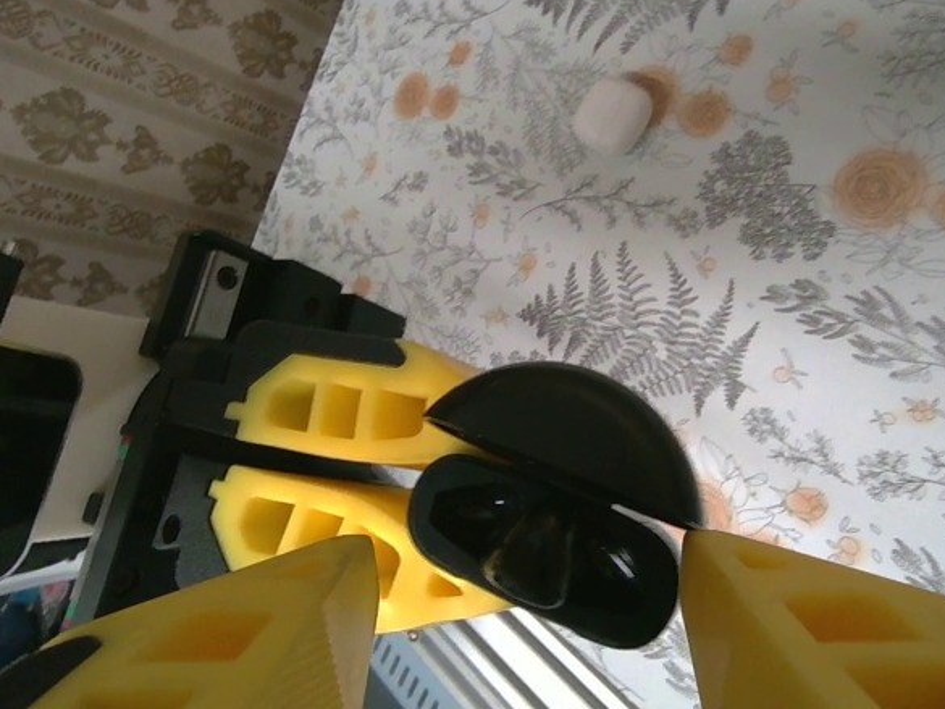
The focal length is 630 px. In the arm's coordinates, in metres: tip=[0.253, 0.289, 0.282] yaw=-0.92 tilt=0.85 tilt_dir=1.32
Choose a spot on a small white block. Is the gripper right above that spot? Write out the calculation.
Small white block: at (611, 118)
Where the gripper would land: (560, 552)
Offset right in the picture ≈ -0.102 m (as if seen from straight overhead; perspective puts the point's pixel right of the landing spot)
Offset up in the picture ≈ 0.211 m
Picture right, in the arm's axes = (cos(yaw), sin(yaw)) = (cos(-0.92), sin(-0.92)) = (0.606, -0.796)
Picture up, in the arm's axes = (-sin(yaw), cos(yaw)) = (0.796, 0.606)
Move = offset right * picture right + offset up * picture up = -0.102 * (0.606, -0.796) + 0.211 * (0.796, 0.606) = (0.106, 0.209) m
New position = tip + move = (0.253, 0.289) + (0.106, 0.209) = (0.359, 0.498) m
Distance to move = sqrt(0.106^2 + 0.209^2) = 0.234 m
Lined up (within 0.02 m)? 0.234 >= 0.02, so no
